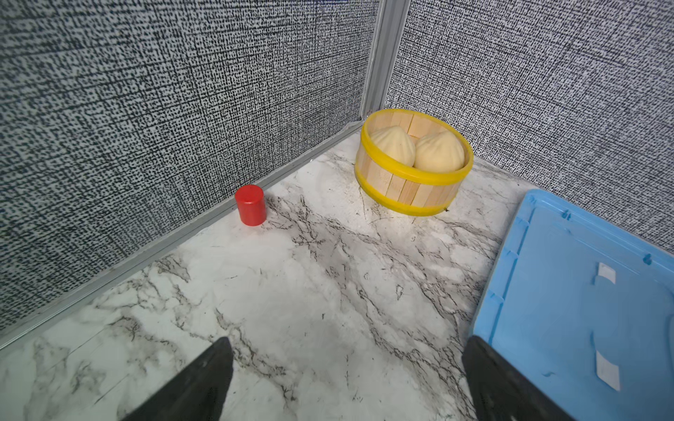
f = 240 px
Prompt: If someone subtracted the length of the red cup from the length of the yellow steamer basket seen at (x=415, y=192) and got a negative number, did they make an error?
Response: yes

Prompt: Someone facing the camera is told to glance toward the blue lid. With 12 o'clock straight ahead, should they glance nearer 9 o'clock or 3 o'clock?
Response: 9 o'clock

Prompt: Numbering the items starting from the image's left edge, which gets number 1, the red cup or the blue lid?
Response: the red cup

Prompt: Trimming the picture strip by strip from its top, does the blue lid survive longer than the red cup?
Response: yes

